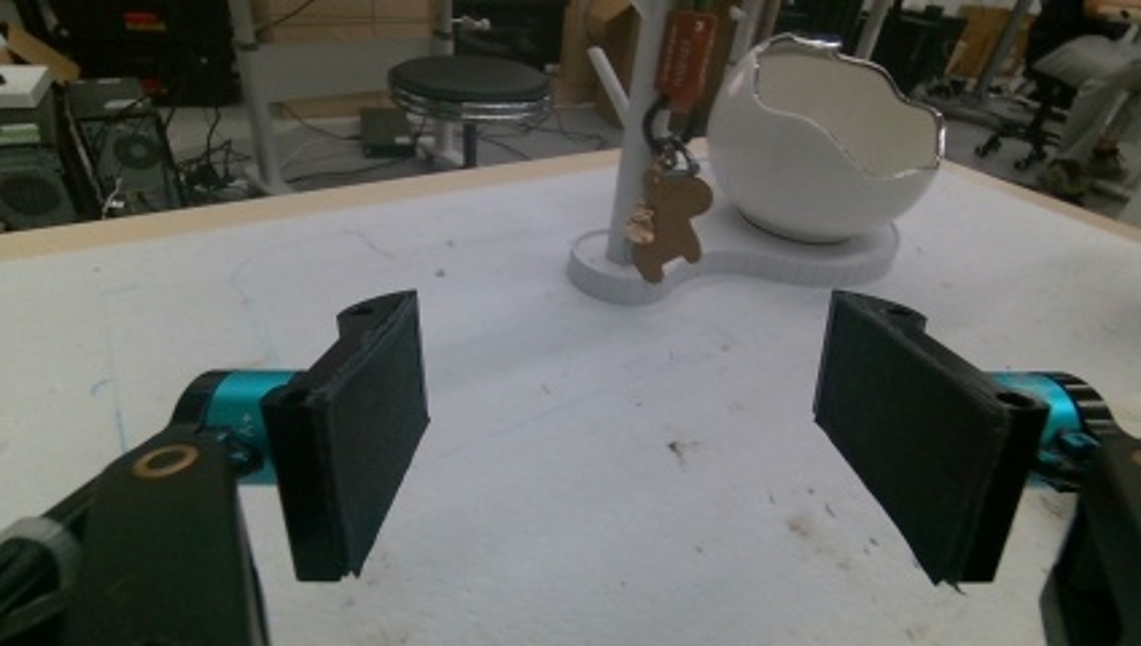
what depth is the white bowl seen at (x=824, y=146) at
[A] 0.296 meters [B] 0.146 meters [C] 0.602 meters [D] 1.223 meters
[A]
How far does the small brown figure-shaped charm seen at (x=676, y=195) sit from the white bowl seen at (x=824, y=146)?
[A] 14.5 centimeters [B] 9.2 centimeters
[B]
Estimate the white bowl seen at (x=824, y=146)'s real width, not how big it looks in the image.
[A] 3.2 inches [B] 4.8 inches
[B]
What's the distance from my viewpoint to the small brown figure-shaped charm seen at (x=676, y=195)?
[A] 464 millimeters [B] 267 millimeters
[B]
